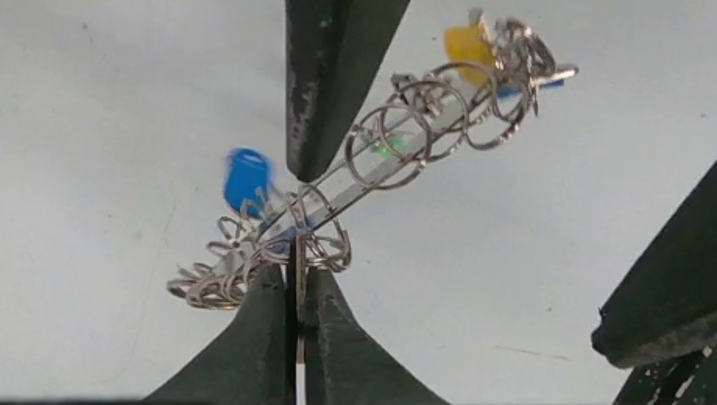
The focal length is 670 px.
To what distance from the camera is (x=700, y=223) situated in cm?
10.0

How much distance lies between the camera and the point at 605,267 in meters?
0.401

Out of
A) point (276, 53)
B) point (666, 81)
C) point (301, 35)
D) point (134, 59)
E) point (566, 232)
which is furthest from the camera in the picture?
point (134, 59)

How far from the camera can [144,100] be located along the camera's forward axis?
18.48 inches

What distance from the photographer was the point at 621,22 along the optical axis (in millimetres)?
381

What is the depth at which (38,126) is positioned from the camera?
49.7 centimetres

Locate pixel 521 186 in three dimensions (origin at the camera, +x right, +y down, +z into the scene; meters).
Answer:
(0.096, -0.010, 0.407)

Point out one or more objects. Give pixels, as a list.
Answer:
- keyring (367, 183)
- keys (421, 125)

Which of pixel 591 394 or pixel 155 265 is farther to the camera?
pixel 155 265

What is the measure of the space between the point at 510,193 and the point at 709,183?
307 mm

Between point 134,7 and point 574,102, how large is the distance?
30.1cm

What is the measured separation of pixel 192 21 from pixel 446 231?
22.2 centimetres

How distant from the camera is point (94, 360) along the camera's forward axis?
20.12 inches

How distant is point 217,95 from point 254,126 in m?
0.035

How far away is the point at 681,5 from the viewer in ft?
1.222

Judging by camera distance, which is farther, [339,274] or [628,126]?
[339,274]

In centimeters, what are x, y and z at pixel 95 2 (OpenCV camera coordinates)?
(-19.0, -14.5, 46.9)

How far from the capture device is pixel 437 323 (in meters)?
0.432
